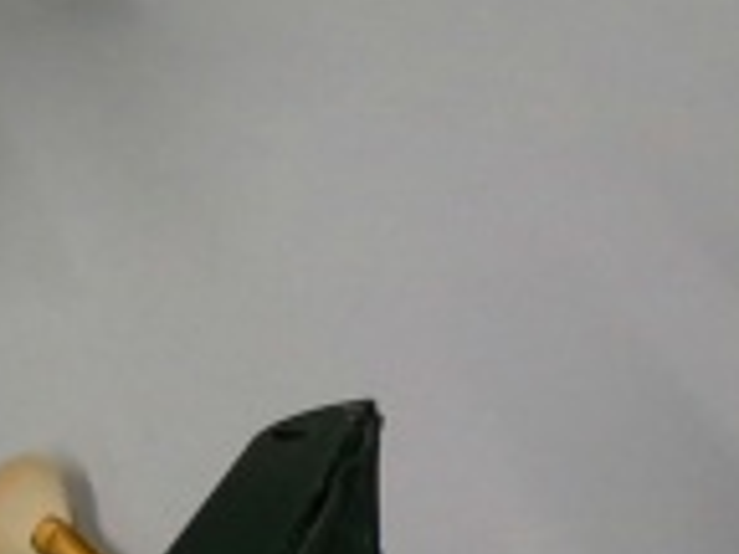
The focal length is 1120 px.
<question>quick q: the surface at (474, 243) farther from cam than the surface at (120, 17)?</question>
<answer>No.</answer>
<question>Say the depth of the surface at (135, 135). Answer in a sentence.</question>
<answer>In this image, the depth of the surface at (135, 135) is roughly 0.318 metres.</answer>
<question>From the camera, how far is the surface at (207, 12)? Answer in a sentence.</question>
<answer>The surface at (207, 12) lies at roughly 0.339 metres from the camera.</answer>
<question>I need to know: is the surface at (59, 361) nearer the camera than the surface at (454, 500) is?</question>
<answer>No.</answer>
